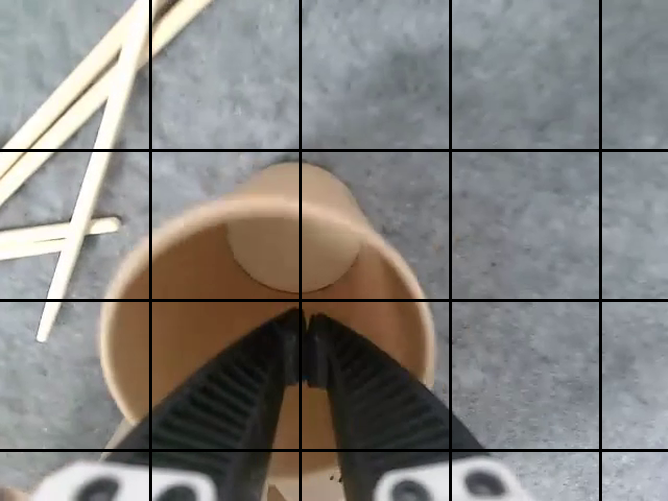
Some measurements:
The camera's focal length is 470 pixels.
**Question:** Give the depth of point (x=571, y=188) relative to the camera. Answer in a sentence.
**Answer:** Point (x=571, y=188) sits about 18.3 centimetres away.

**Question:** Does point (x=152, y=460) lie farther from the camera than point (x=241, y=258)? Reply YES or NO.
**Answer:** NO.

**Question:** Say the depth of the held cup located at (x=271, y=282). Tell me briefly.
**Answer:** 19.3 centimetres from the camera.

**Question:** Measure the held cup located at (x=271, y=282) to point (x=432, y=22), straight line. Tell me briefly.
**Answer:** Estimated: 11.3 centimetres.

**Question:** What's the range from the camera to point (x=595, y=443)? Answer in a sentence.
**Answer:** Point (x=595, y=443) sits about 23.3 centimetres away.

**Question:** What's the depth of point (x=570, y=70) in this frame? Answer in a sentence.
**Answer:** The depth is 16.6 centimetres.

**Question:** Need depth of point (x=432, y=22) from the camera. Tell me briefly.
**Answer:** Close to 16.0 centimetres.

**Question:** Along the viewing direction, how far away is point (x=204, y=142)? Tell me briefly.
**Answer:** Somewhere near 17.3 centimetres.

